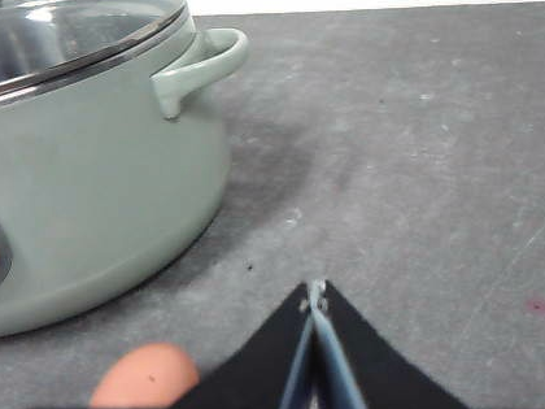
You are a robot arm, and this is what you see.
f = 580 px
* **real distance the pot at pixel (x=47, y=172) to the egg at pixel (x=144, y=378):** 0.103 metres.
* **pixel (x=410, y=260) → pixel (x=480, y=24) length:** 0.434 metres.
* **larger camera distance pixel (x=501, y=247) or the egg at pixel (x=144, y=378):** Pixel (x=501, y=247).
* **camera-to-pot at pixel (x=47, y=172) distance:** 0.274 metres.
